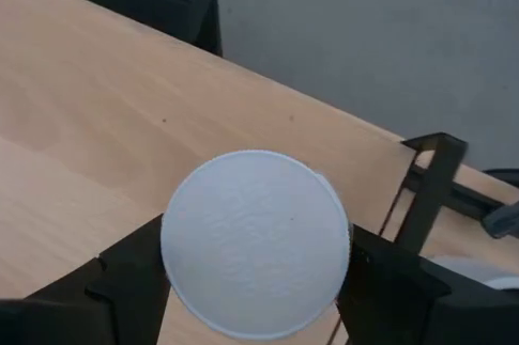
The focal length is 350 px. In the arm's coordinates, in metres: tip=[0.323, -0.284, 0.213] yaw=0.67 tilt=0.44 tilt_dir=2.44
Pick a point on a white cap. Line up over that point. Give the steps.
White cap: at (255, 230)
Where the gripper would land: (252, 226)
Gap right in the picture ≈ 0.001 m
Gap up in the picture ≈ 0.001 m
Picture right, in the arm's axes = (cos(yaw), sin(yaw)) = (cos(0.67), sin(0.67)) = (0.784, 0.621)
Picture up, in the arm's axes = (-sin(yaw), cos(yaw)) = (-0.621, 0.784)
Move = gap right × picture right + gap up × picture up = 0.001 × (0.784, 0.621) + 0.001 × (-0.621, 0.784) = (0.000, 0.001) m
Goal = tip + move = (0.323, -0.284) + (0.000, 0.001) = (0.323, -0.283) m
Distance to move = √(0.000² + 0.001²) = 0.001 m
Lined up to begin with (within 0.02 m)? 0.001 < 0.02, so yes
